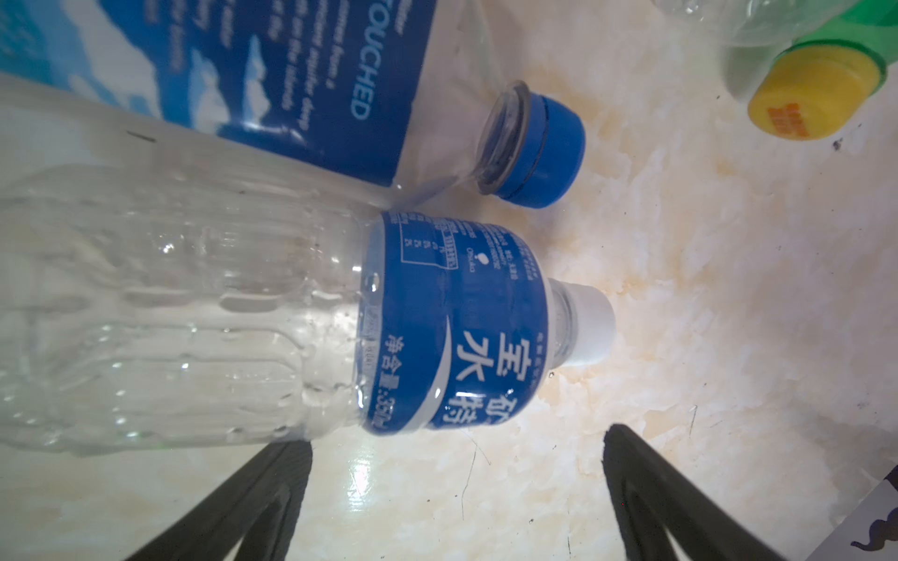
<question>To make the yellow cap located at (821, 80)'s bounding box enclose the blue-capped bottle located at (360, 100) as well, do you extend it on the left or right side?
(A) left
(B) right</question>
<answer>(A) left</answer>
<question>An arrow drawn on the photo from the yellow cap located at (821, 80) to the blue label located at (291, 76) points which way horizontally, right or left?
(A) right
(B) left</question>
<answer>(B) left</answer>
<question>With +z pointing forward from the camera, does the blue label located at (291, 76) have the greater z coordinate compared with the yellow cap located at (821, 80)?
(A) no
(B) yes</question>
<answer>(A) no</answer>
